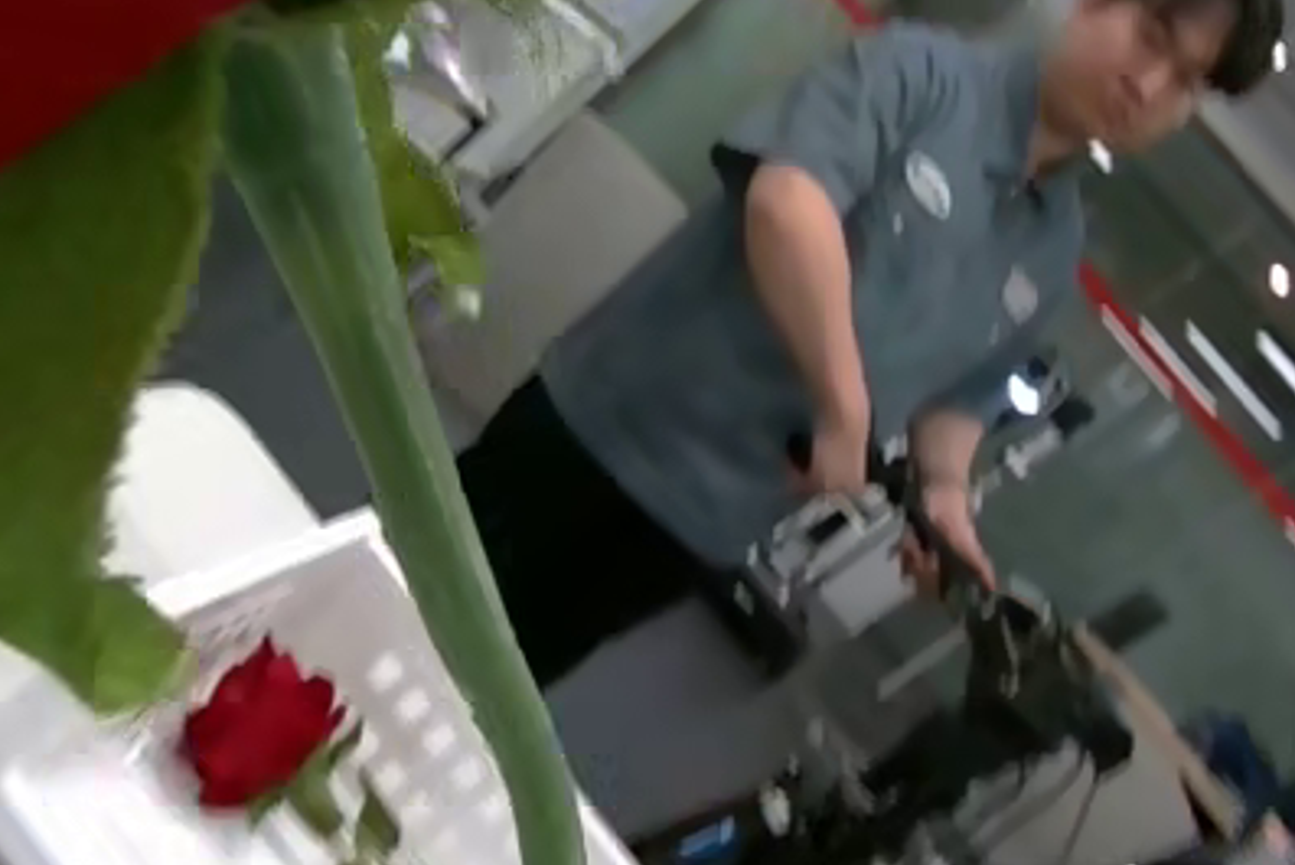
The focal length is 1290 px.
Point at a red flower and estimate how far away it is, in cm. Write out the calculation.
Location: (256, 726)
Endpoints: (199, 786), (307, 677)
Apparent size = √((307 − 199)² + (786 − 677)²) = 153 px
Real size ≈ 7.4 cm
Depth = focal length × real size / apparent size = 1290 × 7.4 / 153 = 62.4 cm
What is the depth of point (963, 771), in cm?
105.9
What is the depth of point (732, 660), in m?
4.252
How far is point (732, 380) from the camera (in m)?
1.321
